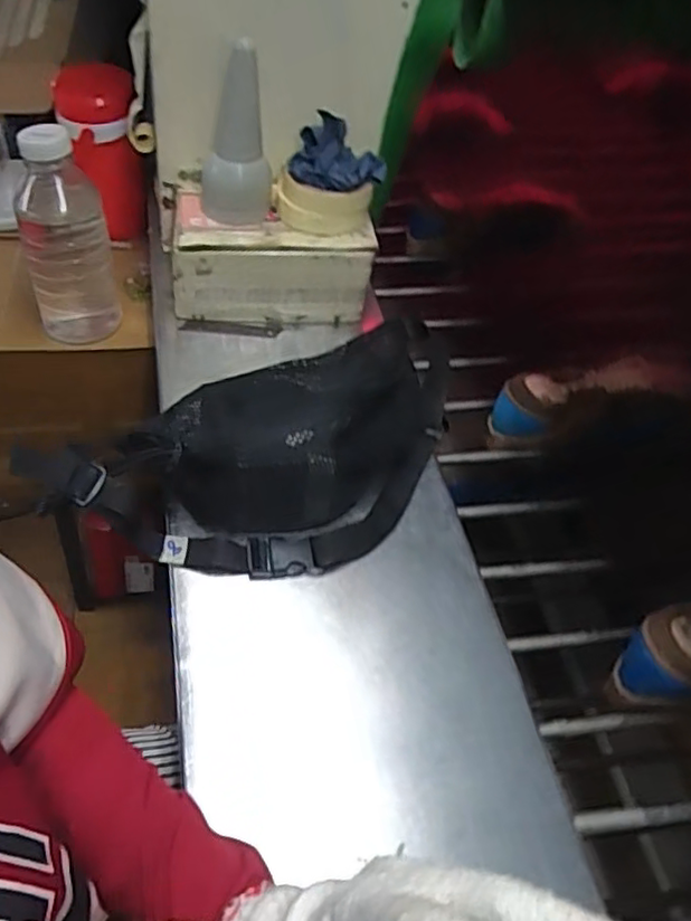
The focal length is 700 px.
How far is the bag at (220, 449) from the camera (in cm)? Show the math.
Opposite edges: (21, 477), (438, 339)
Actual span ≈ 33.7 cm
Span in the image = √((438 - 21)² + (477 - 339)²) = 439 px
Depth = focal length · actual span / span in the image = 700 · 33.7 / 439 = 53.7 cm
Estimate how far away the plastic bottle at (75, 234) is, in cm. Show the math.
Opposite edges: (37, 124), (89, 344)
Actual span ≈ 24.1 cm
Span in the image = √((89 - 37)² + (344 - 124)²) = 226 px
Depth = focal length · actual span / span in the image = 700 · 24.1 / 226 = 74.6 cm
